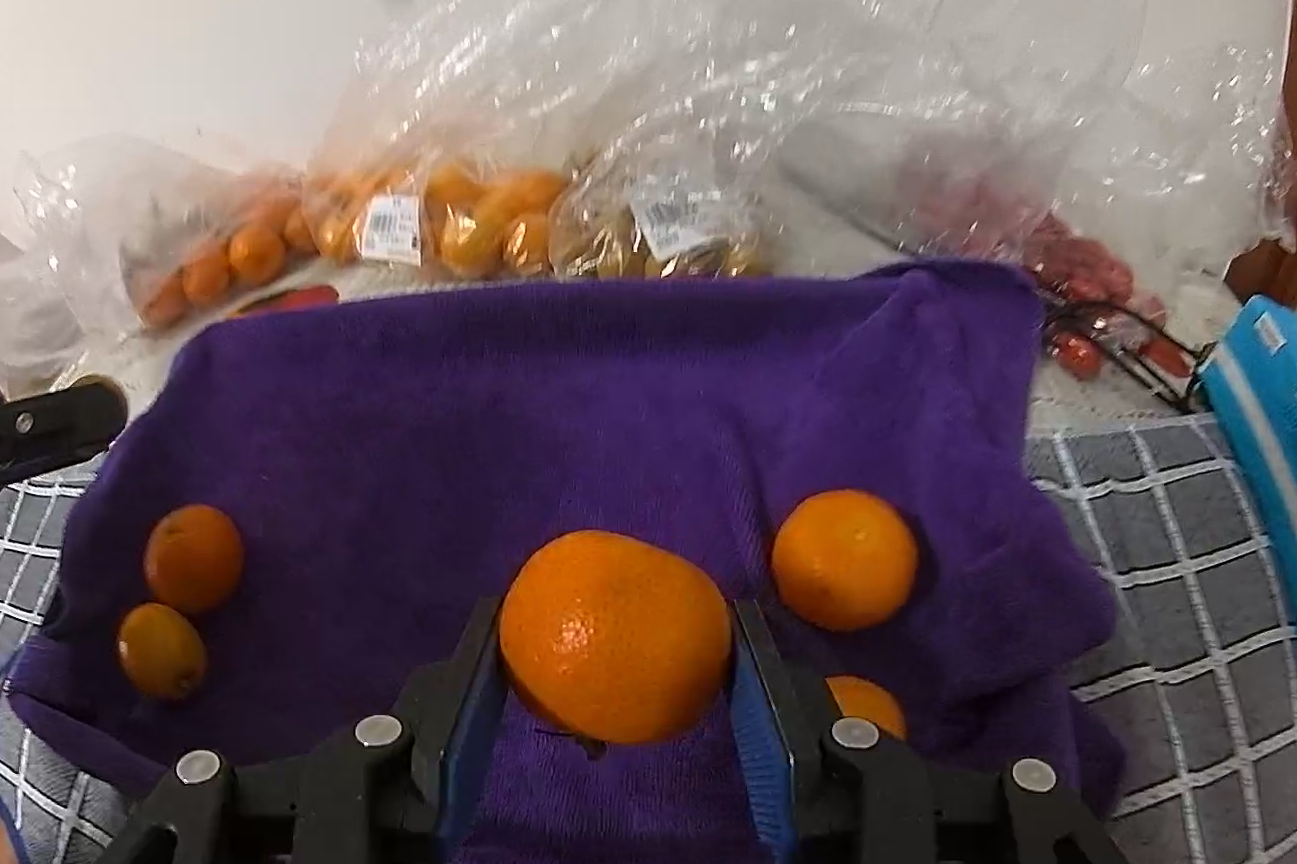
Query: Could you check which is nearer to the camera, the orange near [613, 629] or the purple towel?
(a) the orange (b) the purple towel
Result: (a) the orange
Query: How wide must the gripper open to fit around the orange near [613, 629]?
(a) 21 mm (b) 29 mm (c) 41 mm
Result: (c) 41 mm
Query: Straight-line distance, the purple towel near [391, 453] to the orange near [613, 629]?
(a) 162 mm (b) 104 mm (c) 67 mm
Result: (a) 162 mm
